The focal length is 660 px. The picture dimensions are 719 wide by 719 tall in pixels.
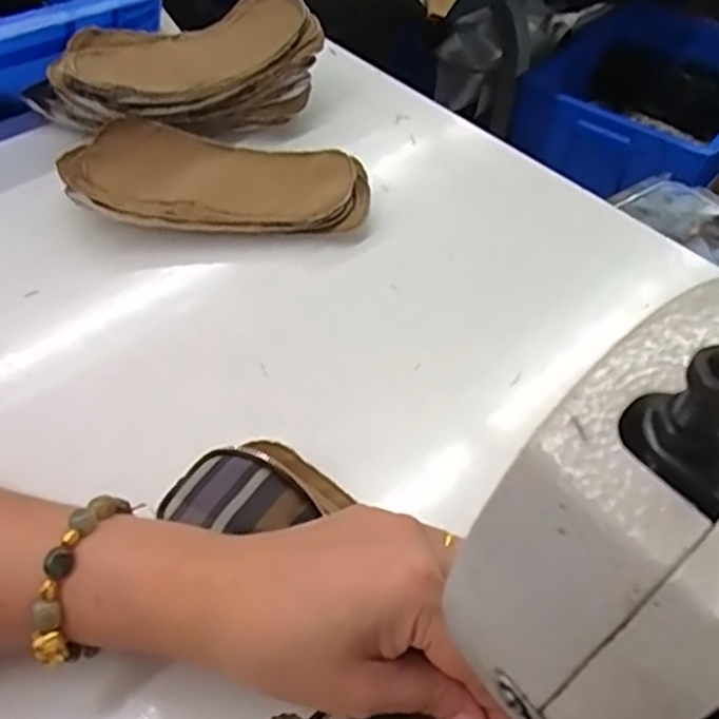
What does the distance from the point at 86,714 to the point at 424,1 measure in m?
0.914

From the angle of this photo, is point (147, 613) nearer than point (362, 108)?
Yes

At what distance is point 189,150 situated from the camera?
491mm

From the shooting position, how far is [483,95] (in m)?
1.254

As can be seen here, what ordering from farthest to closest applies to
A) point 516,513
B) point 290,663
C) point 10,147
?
point 10,147 → point 290,663 → point 516,513

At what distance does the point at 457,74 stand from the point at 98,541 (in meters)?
1.235

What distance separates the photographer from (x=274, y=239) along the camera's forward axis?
0.459 meters

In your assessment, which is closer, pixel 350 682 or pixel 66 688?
pixel 350 682

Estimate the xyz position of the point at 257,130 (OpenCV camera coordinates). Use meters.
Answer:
(-0.083, -0.187, 0.542)

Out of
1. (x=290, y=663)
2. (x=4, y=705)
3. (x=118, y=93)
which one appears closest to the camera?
(x=290, y=663)

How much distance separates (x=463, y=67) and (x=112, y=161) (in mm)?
976

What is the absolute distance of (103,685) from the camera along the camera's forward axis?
28.4 cm

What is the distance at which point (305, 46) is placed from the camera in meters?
0.534

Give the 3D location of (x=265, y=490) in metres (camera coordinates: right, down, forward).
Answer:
(-0.046, 0.064, 0.325)

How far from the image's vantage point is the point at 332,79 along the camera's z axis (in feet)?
2.028

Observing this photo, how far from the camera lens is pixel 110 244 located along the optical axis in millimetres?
465

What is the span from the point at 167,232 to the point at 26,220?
0.336ft

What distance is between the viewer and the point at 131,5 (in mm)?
548

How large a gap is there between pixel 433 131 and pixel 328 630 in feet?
1.456

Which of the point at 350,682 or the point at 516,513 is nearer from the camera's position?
the point at 516,513

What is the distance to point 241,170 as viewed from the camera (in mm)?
486

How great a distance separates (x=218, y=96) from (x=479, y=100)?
86.6 cm

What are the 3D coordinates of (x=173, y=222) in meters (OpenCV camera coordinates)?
(-0.129, -0.095, 0.461)
